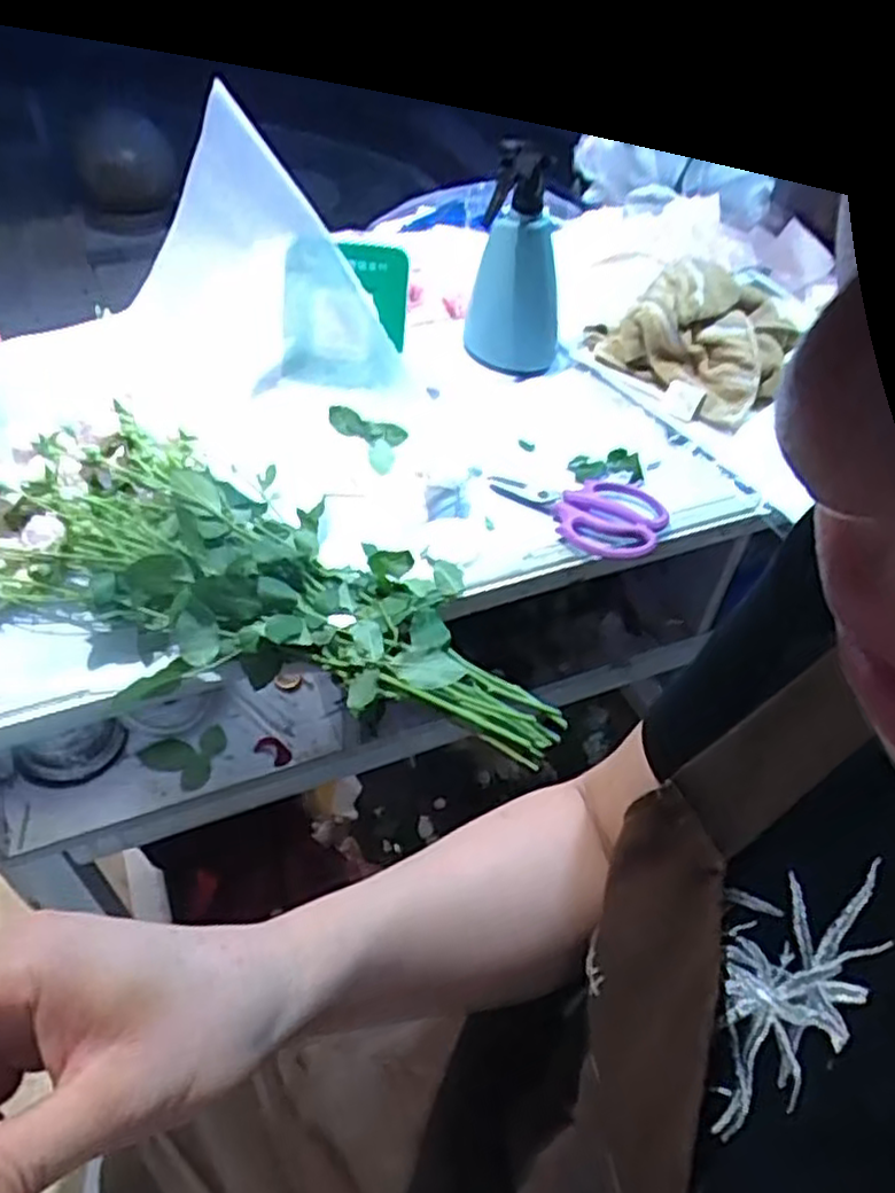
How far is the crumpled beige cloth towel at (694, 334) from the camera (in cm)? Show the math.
Opposite edges: (628, 309), (774, 395)
Actual size ≈ 17.7 cm
Size in pixels = √((774 - 628)² + (395 - 309)²) = 169 px
Focal length ≈ 820 px
Distance = focal length · actual size / size in pixels = 820 · 17.7 / 169 = 85.9 cm
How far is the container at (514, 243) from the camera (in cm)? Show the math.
Opposite edges: (511, 139), (510, 375)
Actual size ≈ 23.8 cm
Size in pixels = √((511 - 510)² + (375 - 139)²) = 236 px
Distance = focal length · actual size / size in pixels = 820 · 23.8 / 236 = 82.7 cm
